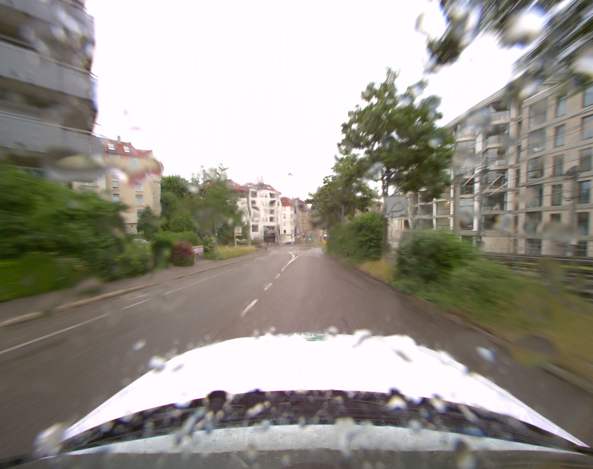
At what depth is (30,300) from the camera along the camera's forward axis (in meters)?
7.24

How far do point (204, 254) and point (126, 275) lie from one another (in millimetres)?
11535

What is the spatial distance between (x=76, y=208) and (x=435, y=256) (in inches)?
486

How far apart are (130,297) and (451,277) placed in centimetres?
944

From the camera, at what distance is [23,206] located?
727 cm

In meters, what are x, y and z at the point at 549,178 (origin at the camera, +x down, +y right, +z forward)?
(-5.63, 25.85, 24.24)

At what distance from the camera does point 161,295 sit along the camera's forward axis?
829 centimetres

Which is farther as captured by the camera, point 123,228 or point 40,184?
point 123,228

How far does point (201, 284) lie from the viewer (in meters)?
10.1

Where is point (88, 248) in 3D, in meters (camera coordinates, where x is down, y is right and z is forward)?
(0.53, -7.76, 9.43)

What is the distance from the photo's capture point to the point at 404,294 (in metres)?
6.94

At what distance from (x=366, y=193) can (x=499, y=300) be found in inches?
651

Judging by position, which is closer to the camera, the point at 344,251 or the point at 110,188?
the point at 344,251

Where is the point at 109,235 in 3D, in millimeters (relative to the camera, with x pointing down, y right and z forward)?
(64, -7539, 10183)

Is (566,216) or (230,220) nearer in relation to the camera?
(566,216)

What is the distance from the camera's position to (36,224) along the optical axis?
299 inches

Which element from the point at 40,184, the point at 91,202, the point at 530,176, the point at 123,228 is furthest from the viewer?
the point at 530,176

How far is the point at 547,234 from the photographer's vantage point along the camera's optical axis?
80.1 feet

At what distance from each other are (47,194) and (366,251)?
46.2 ft

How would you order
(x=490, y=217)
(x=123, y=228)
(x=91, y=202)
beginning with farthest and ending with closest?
(x=490, y=217), (x=123, y=228), (x=91, y=202)

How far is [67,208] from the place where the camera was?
9.23 meters

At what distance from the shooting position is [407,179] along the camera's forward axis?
11164 millimetres

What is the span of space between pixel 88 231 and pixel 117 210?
1516 millimetres
